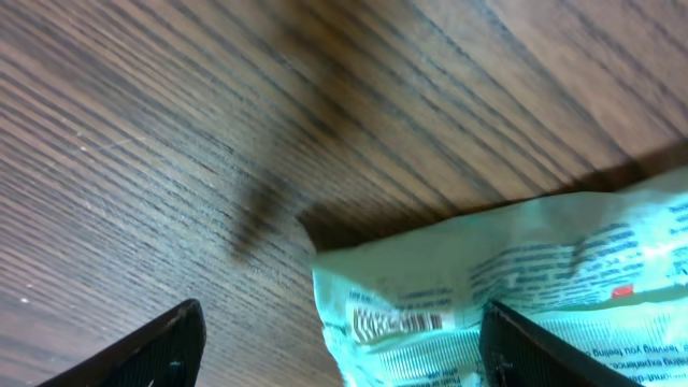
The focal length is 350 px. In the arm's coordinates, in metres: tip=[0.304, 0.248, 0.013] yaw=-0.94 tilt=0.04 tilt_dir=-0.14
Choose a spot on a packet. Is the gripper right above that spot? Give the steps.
Packet: pixel (555, 253)
Going straight down, the gripper lands at: (340, 312)
Offset right in the picture ≈ 0.057 m
Offset up in the picture ≈ 0.018 m
Picture right, in the arm's axes = (cos(yaw), sin(yaw)) = (cos(-0.94), sin(-0.94)) = (0.590, -0.808)
Picture up, in the arm's axes = (-sin(yaw), cos(yaw)) = (0.808, 0.590)
Move = offset right × picture right + offset up × picture up = 0.057 × (0.590, -0.808) + 0.018 × (0.808, 0.590) = (0.048, -0.035) m
Goal = tip + move = (0.304, 0.248) + (0.048, -0.035) = (0.352, 0.213) m
Distance to move = √(0.048² + (-0.035)²) = 0.059 m
Lined up (within 0.02 m)? 0.059 ≥ 0.02, so no
